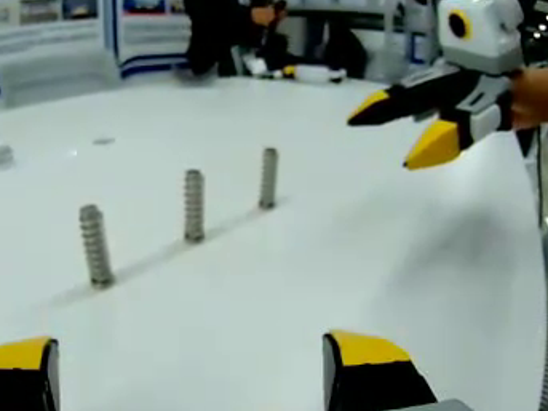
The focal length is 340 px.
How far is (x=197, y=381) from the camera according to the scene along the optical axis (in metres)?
0.151

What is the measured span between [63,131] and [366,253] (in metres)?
0.548

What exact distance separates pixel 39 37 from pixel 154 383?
2.213 metres

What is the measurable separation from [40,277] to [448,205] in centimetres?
41.0

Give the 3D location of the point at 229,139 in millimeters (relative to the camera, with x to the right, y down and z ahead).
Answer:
(-68, -102, 520)

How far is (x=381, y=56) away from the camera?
2.242m

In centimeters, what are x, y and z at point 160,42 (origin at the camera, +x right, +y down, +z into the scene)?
(-79.9, -122.4, 222.5)

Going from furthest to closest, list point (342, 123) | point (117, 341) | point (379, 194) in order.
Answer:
1. point (342, 123)
2. point (379, 194)
3. point (117, 341)

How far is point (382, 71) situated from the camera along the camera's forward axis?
2277mm

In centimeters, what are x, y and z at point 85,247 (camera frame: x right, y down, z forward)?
(-11.3, 2.7, 18.3)

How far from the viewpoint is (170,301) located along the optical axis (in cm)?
20.0

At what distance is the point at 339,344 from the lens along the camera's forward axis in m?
0.103

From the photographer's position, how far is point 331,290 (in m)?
0.227

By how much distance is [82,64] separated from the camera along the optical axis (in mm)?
930

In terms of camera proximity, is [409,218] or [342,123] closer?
[409,218]

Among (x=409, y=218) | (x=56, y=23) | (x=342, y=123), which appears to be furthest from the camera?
(x=56, y=23)

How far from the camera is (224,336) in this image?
18.1 cm

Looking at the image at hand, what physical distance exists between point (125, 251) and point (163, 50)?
2466 mm

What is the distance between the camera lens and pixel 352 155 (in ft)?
1.636

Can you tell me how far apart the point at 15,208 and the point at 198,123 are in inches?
15.24

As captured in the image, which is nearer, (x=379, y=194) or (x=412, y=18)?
(x=379, y=194)

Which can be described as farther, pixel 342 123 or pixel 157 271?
pixel 342 123

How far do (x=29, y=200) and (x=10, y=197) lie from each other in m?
0.030
